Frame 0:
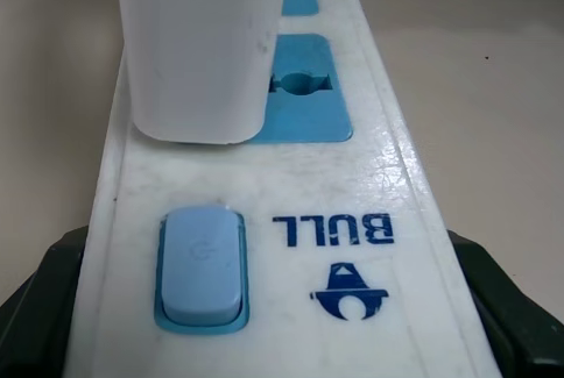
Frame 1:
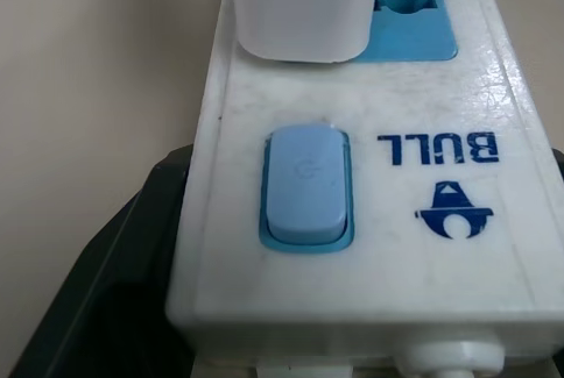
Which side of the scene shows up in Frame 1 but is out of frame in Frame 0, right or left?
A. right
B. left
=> B
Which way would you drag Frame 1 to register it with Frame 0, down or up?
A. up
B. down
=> B
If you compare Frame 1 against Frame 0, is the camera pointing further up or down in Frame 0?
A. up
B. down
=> A
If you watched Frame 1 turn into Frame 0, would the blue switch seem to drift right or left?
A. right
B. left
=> B
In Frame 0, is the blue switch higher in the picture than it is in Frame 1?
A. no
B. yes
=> A
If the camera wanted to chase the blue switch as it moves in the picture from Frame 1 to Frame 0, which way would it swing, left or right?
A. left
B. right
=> A
